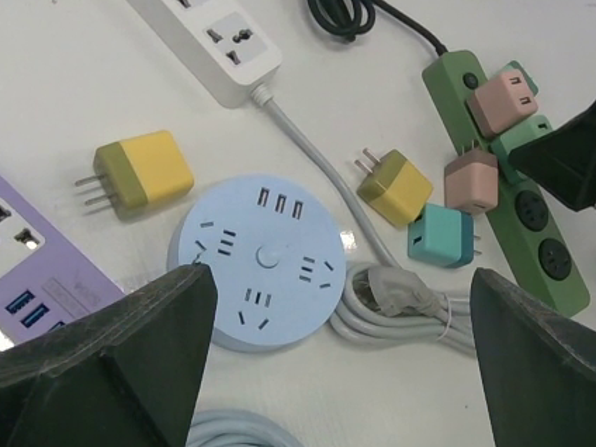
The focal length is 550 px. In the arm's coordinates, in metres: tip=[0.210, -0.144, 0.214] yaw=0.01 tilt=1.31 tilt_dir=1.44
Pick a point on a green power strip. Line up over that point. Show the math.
Green power strip: at (454, 76)
Where the gripper would land: (179, 358)
Gap right in the image ≈ 0.190 m
Gap up in the image ≈ 0.247 m
Image right, in the arm's axes = (cos(yaw), sin(yaw)) = (cos(0.01), sin(0.01)) = (1.000, 0.010)
Image up, in the arm's axes = (-sin(yaw), cos(yaw)) = (-0.010, 1.000)
Move = gap right × image right + gap up × image up = 0.190 × (1.000, 0.010) + 0.247 × (-0.010, 1.000) = (0.188, 0.249) m
New position = tip + move = (0.210, -0.144) + (0.188, 0.249) = (0.398, 0.105) m
Distance to move = √(0.188² + 0.249²) = 0.312 m
Lined up to begin with (within 0.02 m)? 0.312 ≥ 0.02, so no
